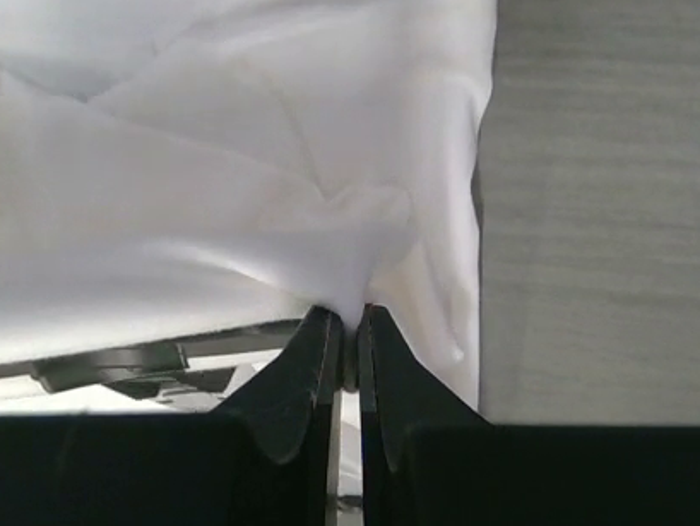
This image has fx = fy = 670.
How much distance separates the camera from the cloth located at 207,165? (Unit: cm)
From the viewpoint of this photo, the cloth located at 207,165 is 25.0 cm away.
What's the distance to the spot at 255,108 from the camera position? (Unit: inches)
From the lens, the spot at 255,108 is about 9.3 in away.
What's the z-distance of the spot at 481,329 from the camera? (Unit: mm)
The distance between the lens and the spot at 481,329 is 274 mm.
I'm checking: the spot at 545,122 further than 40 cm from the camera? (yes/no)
No.
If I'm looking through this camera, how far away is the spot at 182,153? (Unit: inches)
The estimated depth of the spot at 182,153 from the camera is 9.9 in.
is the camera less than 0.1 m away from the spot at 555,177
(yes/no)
No.
